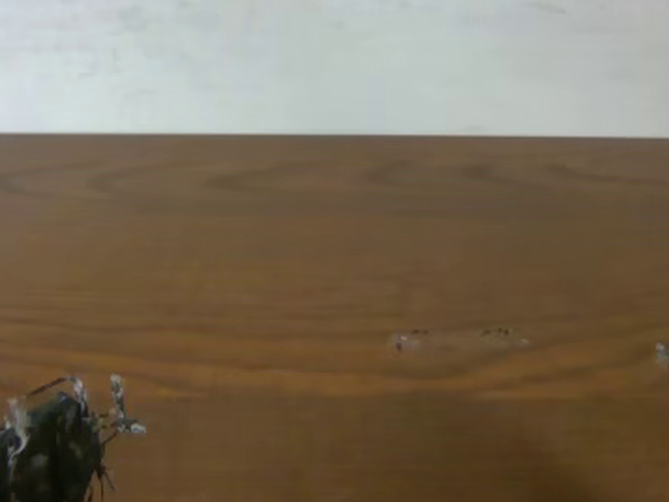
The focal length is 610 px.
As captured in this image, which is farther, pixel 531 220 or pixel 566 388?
pixel 531 220

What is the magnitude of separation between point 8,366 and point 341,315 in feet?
0.624

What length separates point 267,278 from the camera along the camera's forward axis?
0.418 meters

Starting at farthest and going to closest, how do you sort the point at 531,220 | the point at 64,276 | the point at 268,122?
the point at 268,122, the point at 531,220, the point at 64,276

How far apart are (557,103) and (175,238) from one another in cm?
38.4

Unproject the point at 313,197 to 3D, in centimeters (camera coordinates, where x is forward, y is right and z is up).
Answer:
(51.0, -1.6, 4.5)

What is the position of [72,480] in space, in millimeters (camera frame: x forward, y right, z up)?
(94, -38, -34)

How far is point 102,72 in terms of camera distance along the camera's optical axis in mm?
597

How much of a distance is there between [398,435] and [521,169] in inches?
12.79

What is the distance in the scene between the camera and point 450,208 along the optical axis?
489 millimetres

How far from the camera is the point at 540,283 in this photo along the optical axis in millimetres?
401

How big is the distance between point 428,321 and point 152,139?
1.228ft

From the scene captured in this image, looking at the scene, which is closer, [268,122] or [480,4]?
[480,4]

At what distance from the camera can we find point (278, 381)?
1.107 feet

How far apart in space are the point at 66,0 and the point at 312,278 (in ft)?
1.207

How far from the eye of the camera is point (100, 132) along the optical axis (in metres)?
0.631

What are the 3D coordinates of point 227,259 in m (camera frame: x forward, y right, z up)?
(0.437, -0.074, -0.005)

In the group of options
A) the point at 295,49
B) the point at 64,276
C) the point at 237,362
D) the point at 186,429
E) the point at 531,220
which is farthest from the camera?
the point at 295,49

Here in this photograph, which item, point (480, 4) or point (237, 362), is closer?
point (237, 362)

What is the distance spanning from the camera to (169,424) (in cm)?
31.6

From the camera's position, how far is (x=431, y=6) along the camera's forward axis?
0.542m

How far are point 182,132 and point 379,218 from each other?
0.257 m

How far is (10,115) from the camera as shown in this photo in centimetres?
62.8
